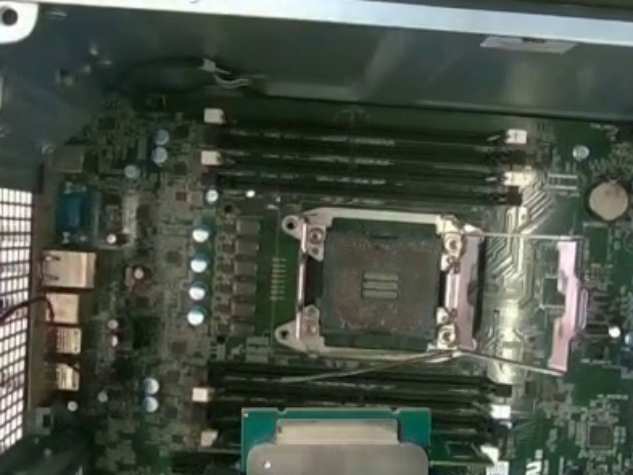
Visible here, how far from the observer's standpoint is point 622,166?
1.105 ft

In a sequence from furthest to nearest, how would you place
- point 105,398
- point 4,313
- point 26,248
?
point 105,398, point 26,248, point 4,313

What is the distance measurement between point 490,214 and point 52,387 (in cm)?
23.8

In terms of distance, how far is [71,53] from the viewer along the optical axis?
0.237 metres

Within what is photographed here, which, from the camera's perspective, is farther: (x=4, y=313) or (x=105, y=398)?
(x=105, y=398)

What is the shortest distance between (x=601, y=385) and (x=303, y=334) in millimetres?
160

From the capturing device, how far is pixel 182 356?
0.326 meters

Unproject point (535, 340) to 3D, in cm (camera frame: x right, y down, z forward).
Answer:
(11.5, 5.4, 33.5)

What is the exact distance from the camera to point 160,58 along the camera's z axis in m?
0.265

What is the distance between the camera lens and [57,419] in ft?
1.023

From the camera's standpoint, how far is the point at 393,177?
329 millimetres

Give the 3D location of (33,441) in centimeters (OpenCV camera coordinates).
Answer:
(-13.3, 9.6, 29.1)

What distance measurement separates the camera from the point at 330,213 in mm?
327

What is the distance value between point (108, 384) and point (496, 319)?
0.203 m

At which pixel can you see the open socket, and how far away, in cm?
[371, 276], 32.8 cm

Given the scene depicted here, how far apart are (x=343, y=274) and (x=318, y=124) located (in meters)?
0.078

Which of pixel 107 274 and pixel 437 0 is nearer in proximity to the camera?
pixel 437 0

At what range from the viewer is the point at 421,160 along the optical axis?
1.079 feet
